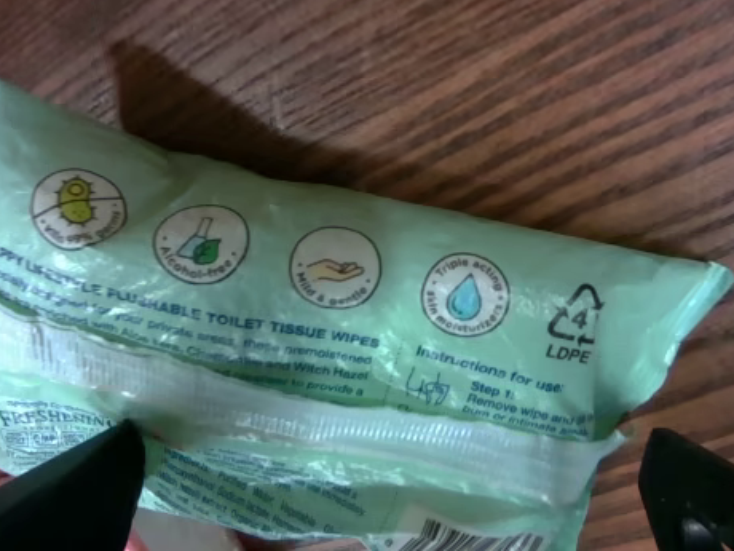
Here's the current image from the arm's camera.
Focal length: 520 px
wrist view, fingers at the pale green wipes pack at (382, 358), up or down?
up
